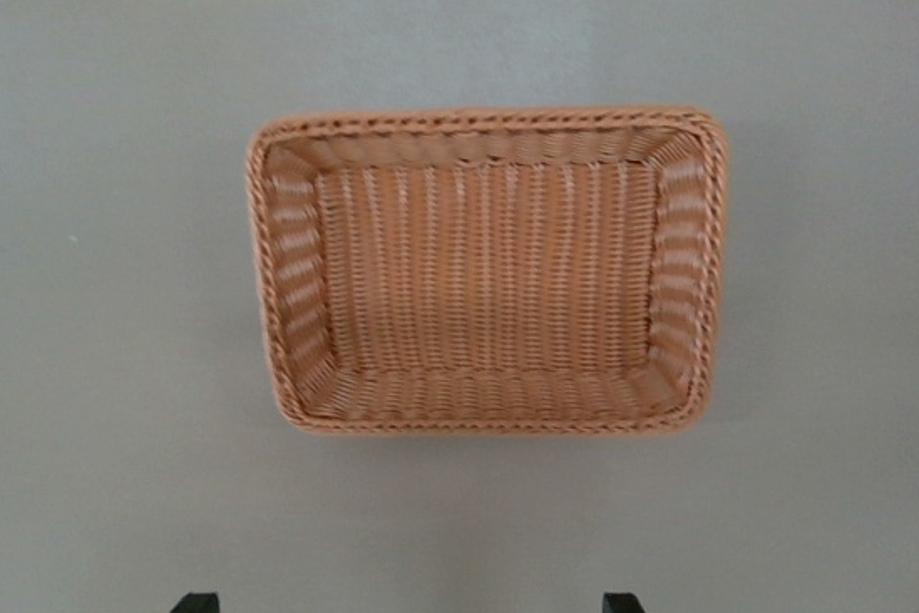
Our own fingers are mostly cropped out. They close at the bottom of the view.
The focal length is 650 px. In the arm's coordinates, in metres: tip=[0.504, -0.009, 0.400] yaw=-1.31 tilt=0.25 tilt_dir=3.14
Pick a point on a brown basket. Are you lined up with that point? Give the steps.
Brown basket: at (476, 270)
Spot straight below the gripper: (471, 280)
Gap right in the image ≈ 0.003 m
Gap up in the image ≈ 0.008 m
Image right, in the arm's axes = (cos(yaw), sin(yaw)) = (cos(-1.31), sin(-1.31)) = (0.258, -0.966)
Image up, in the arm's axes = (-sin(yaw), cos(yaw)) = (0.966, 0.258)
Move = gap right × image right + gap up × image up = 0.003 × (0.258, -0.966) + 0.008 × (0.966, 0.258) = (0.009, -0.001) m
Target = tip + move = (0.504, -0.009) + (0.009, -0.001) = (0.513, -0.010) m
Length of the move = √(0.009² + (-0.001)²) = 0.009 m
Lined up (within 0.02 m)? 0.009 < 0.02, so yes
